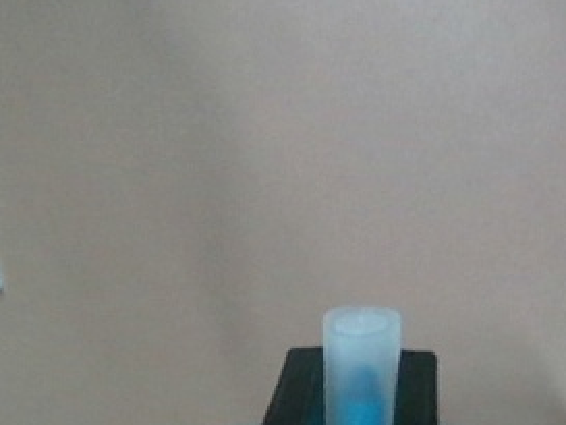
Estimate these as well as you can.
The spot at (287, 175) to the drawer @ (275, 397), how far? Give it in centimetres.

Not in frame.

